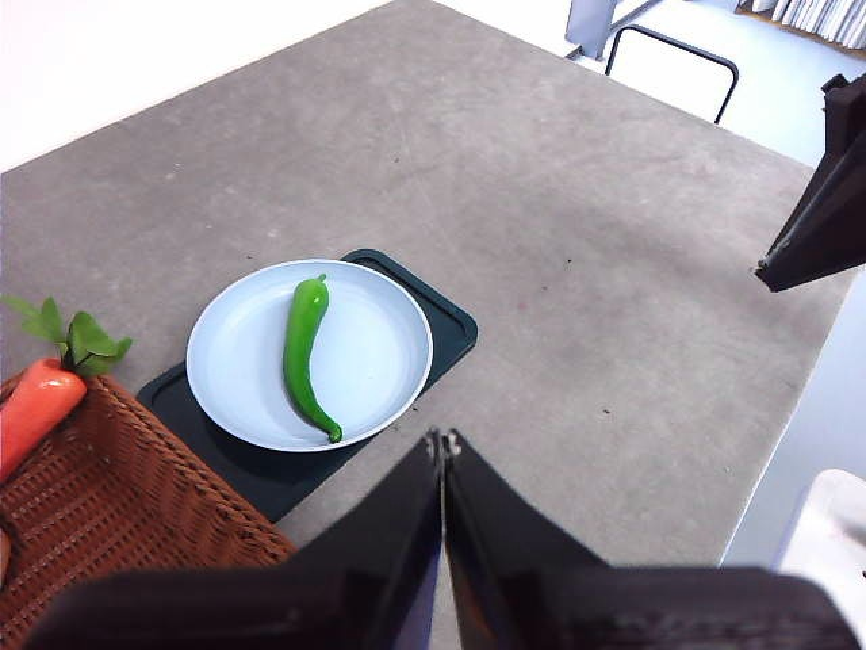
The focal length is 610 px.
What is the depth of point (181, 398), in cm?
49.5
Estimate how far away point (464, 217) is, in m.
0.671
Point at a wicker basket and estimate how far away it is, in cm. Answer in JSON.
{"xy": [112, 494], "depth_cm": 43.7}
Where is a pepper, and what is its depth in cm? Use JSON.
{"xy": [307, 308], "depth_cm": 53.7}
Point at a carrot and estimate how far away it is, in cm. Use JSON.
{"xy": [49, 392], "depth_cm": 40.5}
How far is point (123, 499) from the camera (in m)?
0.436
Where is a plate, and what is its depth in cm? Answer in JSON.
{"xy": [371, 358], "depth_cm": 53.8}
